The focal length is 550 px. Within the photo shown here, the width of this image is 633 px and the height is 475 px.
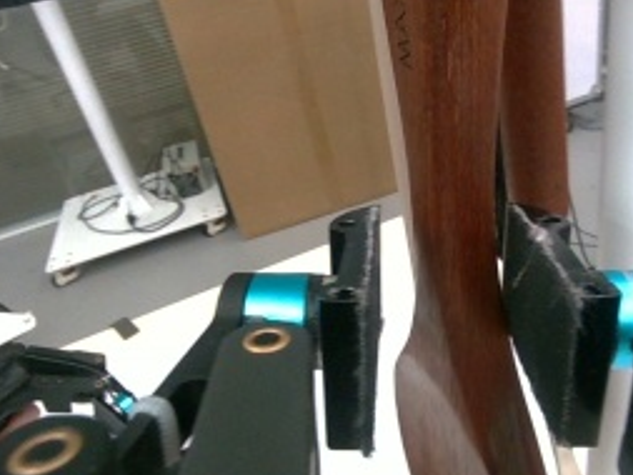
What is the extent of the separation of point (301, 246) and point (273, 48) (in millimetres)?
674

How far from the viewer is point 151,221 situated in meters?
2.219

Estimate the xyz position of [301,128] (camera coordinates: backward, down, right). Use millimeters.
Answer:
(-1961, -389, -48)

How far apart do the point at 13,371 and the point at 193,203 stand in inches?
74.75

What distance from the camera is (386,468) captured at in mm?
436

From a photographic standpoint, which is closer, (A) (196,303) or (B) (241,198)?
(A) (196,303)

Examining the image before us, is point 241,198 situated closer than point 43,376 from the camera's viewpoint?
No

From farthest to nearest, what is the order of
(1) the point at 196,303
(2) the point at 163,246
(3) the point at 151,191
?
(3) the point at 151,191
(2) the point at 163,246
(1) the point at 196,303

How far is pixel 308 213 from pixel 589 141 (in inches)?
48.24

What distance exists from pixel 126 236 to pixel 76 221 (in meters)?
0.354

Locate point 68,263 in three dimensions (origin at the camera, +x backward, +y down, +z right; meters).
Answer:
(-2.081, 0.093, -0.878)

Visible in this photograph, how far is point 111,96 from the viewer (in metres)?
2.445

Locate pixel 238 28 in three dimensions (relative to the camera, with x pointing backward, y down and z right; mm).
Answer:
(-1753, -661, -239)

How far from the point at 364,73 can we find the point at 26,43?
1.397 m

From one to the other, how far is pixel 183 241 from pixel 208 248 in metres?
0.149

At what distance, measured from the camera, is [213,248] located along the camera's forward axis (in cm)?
209.1

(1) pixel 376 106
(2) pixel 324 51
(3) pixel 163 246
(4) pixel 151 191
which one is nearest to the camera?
(2) pixel 324 51

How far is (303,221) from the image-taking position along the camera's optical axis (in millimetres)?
2127

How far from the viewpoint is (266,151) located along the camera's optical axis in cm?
197.1

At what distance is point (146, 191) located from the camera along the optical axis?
237.6cm

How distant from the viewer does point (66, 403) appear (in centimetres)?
42.0

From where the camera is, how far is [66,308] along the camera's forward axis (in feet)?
6.491
